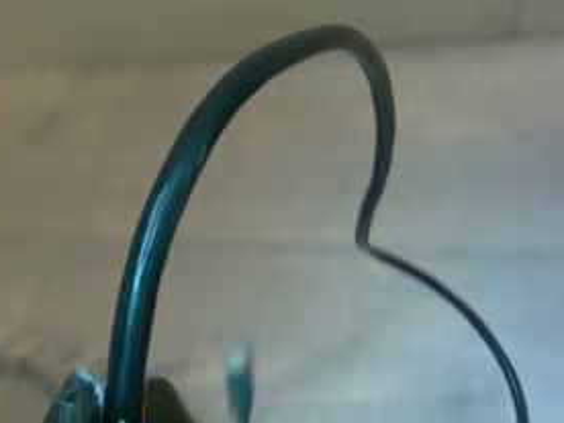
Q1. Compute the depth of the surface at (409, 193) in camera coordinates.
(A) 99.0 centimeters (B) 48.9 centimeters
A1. B

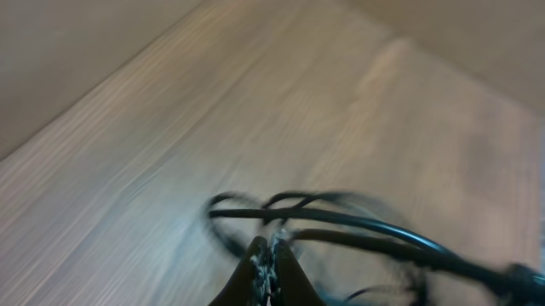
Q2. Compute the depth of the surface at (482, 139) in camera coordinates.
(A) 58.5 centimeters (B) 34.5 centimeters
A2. A

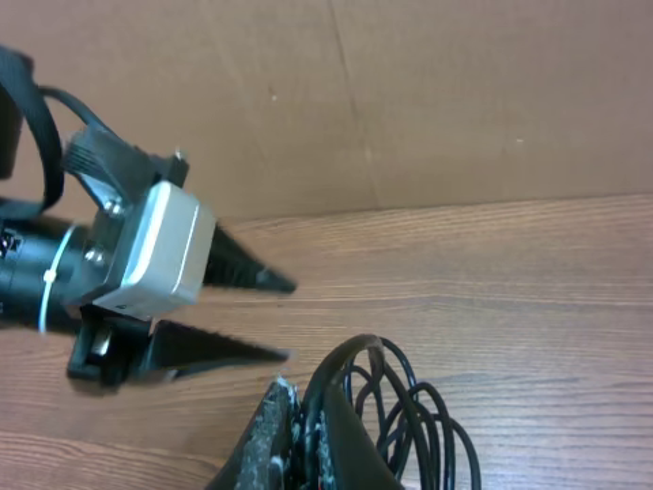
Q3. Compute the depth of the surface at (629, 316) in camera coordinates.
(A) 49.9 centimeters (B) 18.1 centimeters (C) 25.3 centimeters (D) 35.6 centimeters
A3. A

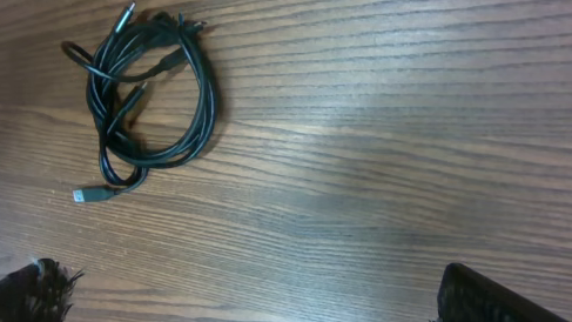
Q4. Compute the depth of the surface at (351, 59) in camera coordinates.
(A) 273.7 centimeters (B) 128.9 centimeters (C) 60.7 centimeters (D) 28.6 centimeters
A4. D

